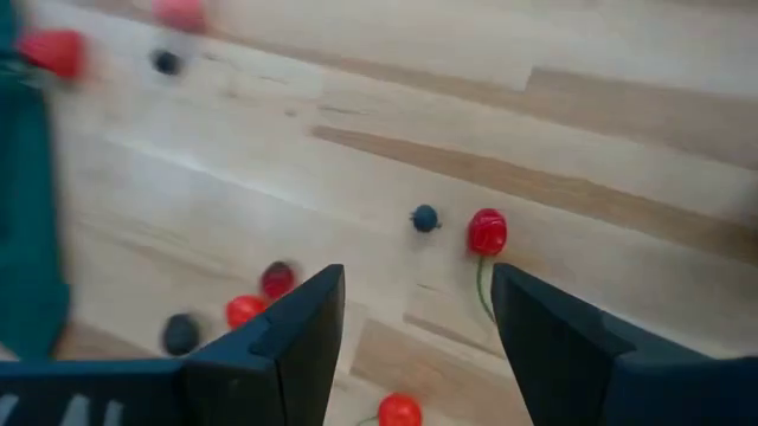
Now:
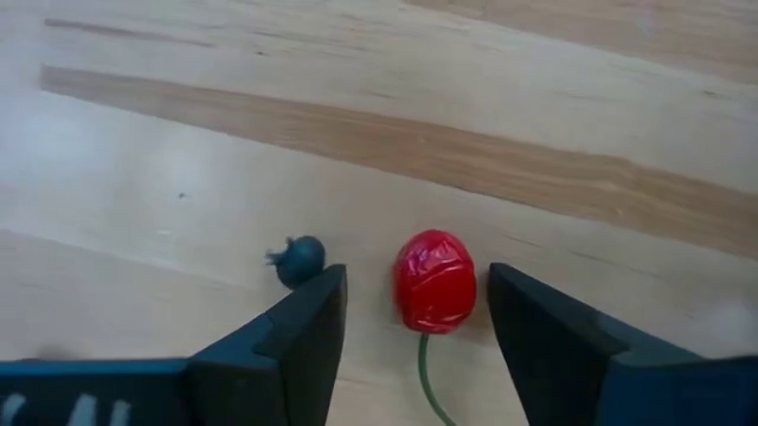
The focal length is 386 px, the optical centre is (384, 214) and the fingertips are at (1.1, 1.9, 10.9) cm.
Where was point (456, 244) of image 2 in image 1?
[499, 215]
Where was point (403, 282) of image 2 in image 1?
[472, 230]
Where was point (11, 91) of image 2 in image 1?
[298, 136]
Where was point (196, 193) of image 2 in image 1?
[376, 186]
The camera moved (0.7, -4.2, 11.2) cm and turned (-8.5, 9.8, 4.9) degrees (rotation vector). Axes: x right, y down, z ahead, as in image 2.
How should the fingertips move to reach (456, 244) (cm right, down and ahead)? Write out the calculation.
Same point in image 1: (499, 215)
Lens distortion: small
Without the rotation = (499, 215) rotated by (8.5, -9.8, -4.9) degrees = (428, 151)
Shift in y = 151 - 244 = -93 px
Pixels from centre = 151 - 214 = -63 px
Depth = (focal length * move down - pixels from centre * move ahead) / shift = (386 * (-4.2) - (-63) * 11.2) / (-93) = (-1621.2 - (-705.6)) / (-93) = -915.6 / (-93) = 9.8 cm
Right of the camera = (x - centre x) * depth / focal length = (456 - 384) * 9.8 / 386 = 1.8 cm
Down from the camera = (y - centre y) * depth / focal length = (244 - 214) * 9.8 / 386 = 0.8 cm
Offset = (right, down, depth) - fingertips = (1.8, 0.8, 9.8) - (1.1, 1.9, 10.9) = (0.7, -1.1, -1.1) cm
Between the fingers? maybe
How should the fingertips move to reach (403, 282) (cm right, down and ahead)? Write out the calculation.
Same point in image 1: (472, 230)
Lens distortion: small
Without the rotation = (472, 230) rotated by (8.5, -9.8, -4.9) degrees = (403, 168)
Shift in y = 168 - 282 = -114 px
Pixels from centre = 168 - 214 = -46 px
Depth = (focal length * move down - pixels from centre * move ahead) / shift = (386 * (-4.2) - (-46) * 11.2) / (-114) = (-1621.2 - (-515.2)) / (-114) = -1106 / (-114) = 9.7 cm
Right of the camera = (x - centre x) * depth / focal length = (403 - 384) * 9.7 / 386 = 0.5 cm
Down from the camera = (y - centre y) * depth / focal length = (282 - 214) * 9.7 / 386 = 1.7 cm
Offset = (right, down, depth) - fingertips = (0.5, 1.7, 9.7) - (1.1, 1.9, 10.9) = (-0.6, -0.2, -1.2) cm
Between the fingers? yes
